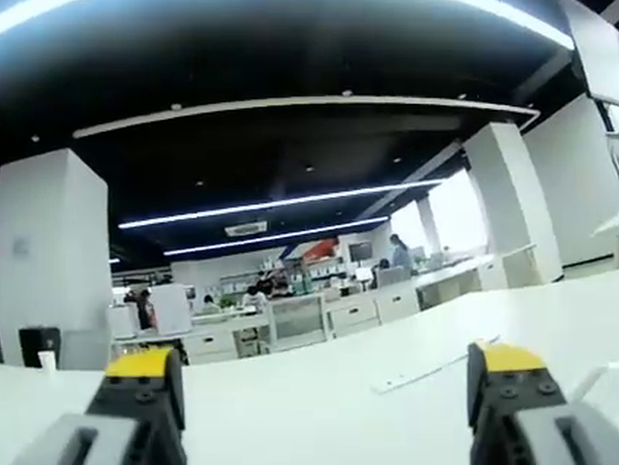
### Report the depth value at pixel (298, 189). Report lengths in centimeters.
Approximately 493.3 cm.

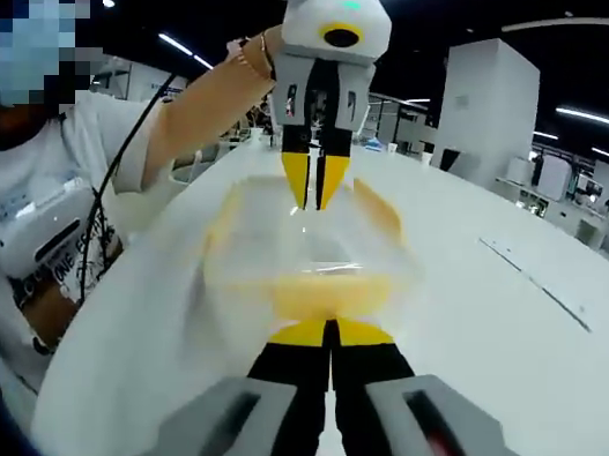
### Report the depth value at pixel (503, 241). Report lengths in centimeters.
Approximately 38.6 cm.

